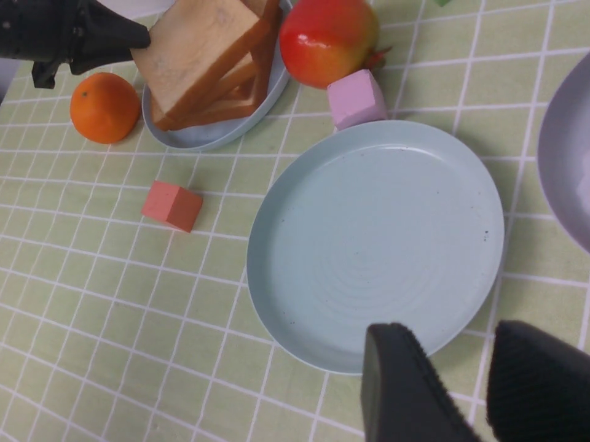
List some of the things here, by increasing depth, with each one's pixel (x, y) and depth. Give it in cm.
- light blue plate: [401, 221]; 39.8 cm
- pink cube: [355, 99]; 42.0 cm
- red cube: [171, 205]; 49.7 cm
- light blue plate: [213, 135]; 54.6 cm
- orange fruit: [105, 107]; 59.3 cm

